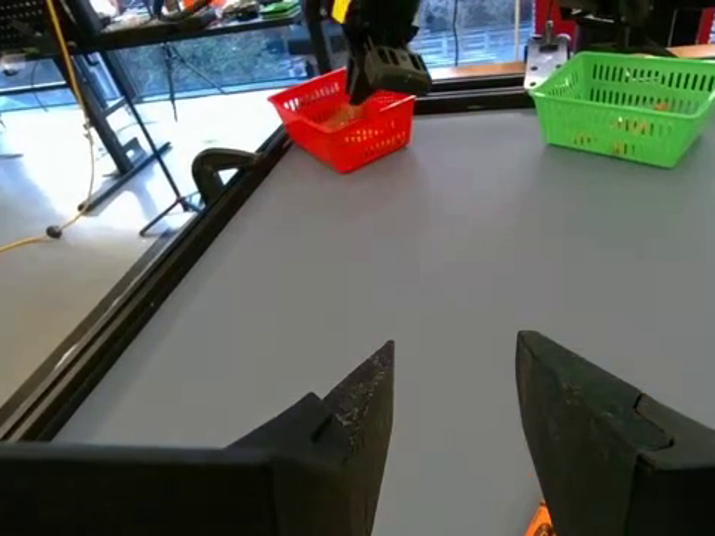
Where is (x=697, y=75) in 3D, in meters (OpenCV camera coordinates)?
(0.320, -0.182, 0.423)

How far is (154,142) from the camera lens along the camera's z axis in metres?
2.863

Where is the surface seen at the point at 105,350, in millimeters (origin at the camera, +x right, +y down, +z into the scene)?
(-178, 59, 358)

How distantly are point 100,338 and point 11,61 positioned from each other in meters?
2.243

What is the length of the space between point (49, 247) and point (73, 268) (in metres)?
0.302

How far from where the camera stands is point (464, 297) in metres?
0.334

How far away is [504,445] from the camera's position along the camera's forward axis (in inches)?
9.56

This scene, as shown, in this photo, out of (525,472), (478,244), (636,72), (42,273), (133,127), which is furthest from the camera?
(133,127)

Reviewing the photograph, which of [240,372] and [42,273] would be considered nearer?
[240,372]

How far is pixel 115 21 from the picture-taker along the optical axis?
2.024 m

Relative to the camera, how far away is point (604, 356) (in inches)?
10.65

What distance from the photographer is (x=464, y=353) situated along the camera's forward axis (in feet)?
0.971

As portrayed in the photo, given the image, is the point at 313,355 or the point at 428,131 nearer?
the point at 313,355

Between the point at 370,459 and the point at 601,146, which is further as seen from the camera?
the point at 601,146

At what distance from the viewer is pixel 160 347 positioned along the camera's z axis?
1.186 ft

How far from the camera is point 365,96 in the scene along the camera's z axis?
0.496 m

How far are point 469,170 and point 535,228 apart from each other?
117 mm

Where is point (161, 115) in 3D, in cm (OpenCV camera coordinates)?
(-135.3, -106.3, 348.3)

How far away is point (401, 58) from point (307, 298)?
8.70 inches

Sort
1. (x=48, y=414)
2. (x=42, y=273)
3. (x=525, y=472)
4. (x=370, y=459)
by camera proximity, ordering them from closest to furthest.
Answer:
1. (x=370, y=459)
2. (x=525, y=472)
3. (x=48, y=414)
4. (x=42, y=273)

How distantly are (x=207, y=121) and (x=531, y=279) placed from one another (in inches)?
127.01

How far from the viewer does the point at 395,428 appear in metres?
0.267

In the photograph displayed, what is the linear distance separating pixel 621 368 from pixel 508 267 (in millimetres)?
112
